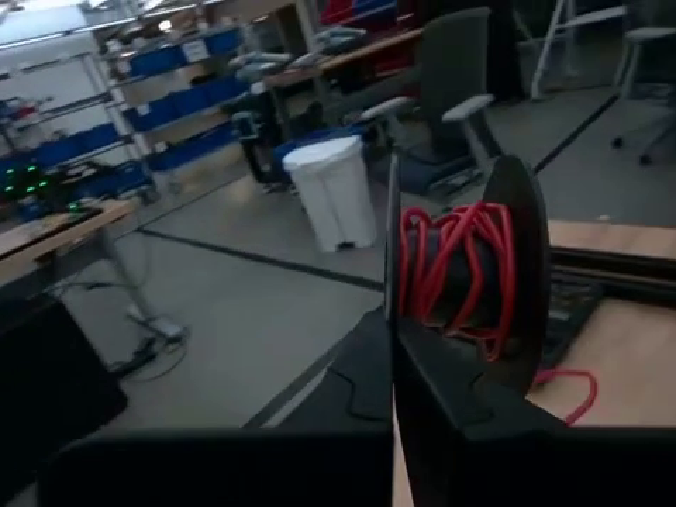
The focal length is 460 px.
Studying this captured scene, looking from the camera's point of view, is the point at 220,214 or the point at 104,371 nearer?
the point at 104,371

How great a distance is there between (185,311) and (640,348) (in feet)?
8.331

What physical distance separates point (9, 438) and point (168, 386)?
0.585m

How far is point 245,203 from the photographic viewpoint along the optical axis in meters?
4.258

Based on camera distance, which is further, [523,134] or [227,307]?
[523,134]

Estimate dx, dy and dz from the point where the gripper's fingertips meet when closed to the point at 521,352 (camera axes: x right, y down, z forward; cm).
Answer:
(3.2, 0.5, 0.3)

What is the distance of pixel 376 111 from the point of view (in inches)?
93.77

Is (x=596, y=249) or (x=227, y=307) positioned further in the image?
(x=227, y=307)

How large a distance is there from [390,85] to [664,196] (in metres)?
1.910

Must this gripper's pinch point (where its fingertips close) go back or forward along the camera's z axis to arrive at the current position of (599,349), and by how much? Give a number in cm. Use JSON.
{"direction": "forward", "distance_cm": 36.6}

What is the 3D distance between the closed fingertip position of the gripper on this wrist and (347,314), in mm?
2043

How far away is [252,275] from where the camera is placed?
9.383 ft

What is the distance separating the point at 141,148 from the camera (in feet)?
15.485

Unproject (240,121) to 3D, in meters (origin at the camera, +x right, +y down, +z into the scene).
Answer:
(-0.837, -1.130, 3.947)

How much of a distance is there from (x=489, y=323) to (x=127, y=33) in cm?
563.3

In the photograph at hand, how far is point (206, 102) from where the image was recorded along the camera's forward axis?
16.276ft

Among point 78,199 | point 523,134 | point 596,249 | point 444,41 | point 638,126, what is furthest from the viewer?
point 523,134

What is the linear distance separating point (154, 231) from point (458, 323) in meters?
4.595

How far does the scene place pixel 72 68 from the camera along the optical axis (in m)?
4.514

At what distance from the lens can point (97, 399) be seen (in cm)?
193.6

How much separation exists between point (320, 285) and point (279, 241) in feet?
2.691

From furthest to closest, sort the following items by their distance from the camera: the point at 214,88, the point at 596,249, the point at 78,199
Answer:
1. the point at 214,88
2. the point at 78,199
3. the point at 596,249

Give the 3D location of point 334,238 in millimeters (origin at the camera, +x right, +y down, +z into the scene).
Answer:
(-19, -89, 2770)

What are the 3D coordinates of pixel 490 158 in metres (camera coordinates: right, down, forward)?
(0.671, -0.417, 1.975)

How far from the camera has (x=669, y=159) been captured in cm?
248.7

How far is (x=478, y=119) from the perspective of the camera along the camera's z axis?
1867mm

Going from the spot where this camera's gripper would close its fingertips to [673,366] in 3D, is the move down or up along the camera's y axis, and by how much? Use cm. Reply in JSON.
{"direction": "down", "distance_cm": 9.1}
